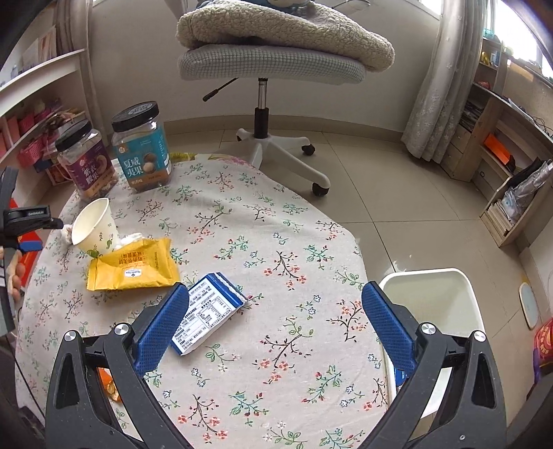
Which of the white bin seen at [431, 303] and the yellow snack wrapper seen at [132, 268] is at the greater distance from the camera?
The white bin
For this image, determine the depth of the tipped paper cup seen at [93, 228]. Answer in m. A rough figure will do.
0.20 metres
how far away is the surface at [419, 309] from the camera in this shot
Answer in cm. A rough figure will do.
35 centimetres
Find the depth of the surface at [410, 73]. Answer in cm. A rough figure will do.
88 centimetres
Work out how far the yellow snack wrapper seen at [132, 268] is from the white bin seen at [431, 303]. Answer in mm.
518 millimetres
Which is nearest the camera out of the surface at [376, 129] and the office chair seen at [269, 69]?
The office chair seen at [269, 69]
